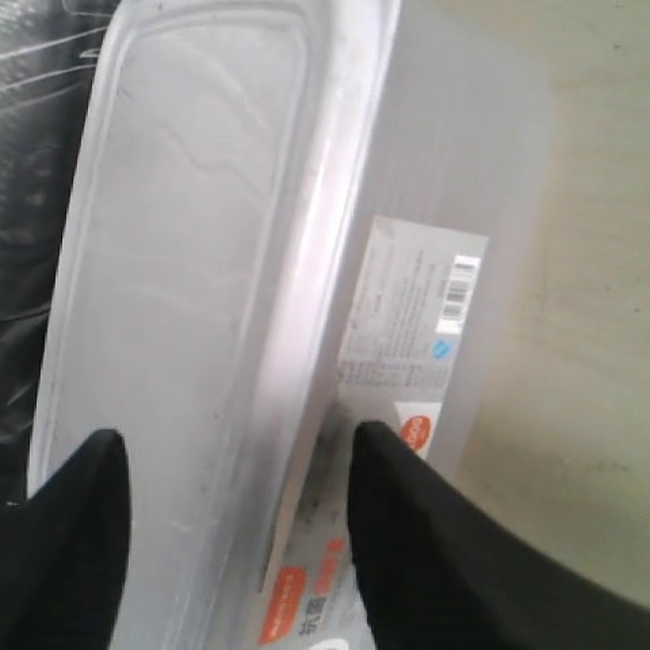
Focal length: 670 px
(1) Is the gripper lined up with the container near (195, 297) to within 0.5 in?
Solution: no
